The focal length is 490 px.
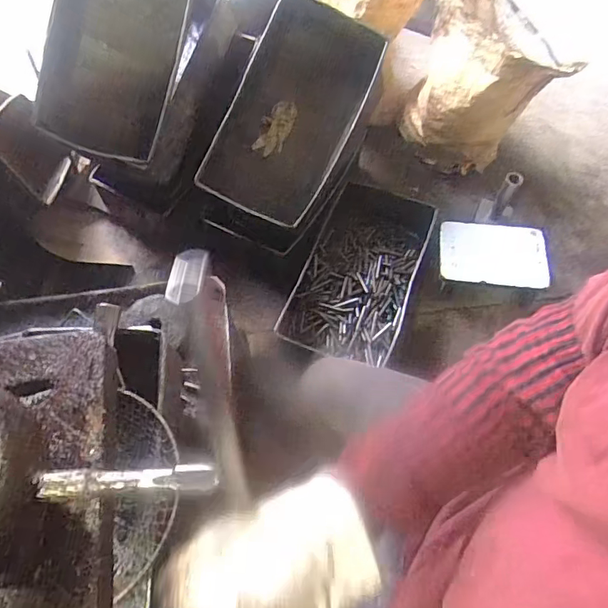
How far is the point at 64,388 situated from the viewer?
48.0 centimetres

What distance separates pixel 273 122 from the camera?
150.7cm

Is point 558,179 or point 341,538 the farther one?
point 558,179

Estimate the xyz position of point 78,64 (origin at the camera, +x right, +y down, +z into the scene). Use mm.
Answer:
(-705, -750, 1493)

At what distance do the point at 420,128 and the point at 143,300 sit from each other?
119.3cm

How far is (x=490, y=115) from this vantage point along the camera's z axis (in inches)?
60.34

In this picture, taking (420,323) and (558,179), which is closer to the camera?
(420,323)

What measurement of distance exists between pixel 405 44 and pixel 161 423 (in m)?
1.907

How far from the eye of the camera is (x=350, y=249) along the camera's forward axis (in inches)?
63.68

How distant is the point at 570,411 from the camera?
345mm

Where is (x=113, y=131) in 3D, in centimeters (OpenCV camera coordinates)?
(-68.8, -62.5, 173.5)

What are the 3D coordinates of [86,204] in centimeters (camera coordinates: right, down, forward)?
(-80.4, -36.8, 178.1)

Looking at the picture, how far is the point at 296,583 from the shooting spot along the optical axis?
401 mm

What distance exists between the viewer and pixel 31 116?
5.259 feet

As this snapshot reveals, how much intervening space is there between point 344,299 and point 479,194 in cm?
75.1

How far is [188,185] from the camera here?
159.8cm

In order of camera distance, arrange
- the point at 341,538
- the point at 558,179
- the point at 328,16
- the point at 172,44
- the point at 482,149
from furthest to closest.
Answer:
the point at 558,179
the point at 482,149
the point at 172,44
the point at 328,16
the point at 341,538

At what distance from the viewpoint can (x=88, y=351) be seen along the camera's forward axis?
498 millimetres

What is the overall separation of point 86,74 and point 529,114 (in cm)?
165.7

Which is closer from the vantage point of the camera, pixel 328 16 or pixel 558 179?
pixel 328 16

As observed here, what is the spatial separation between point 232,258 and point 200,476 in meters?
1.187

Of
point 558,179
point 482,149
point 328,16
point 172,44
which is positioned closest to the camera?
point 328,16

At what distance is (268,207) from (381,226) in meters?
0.385
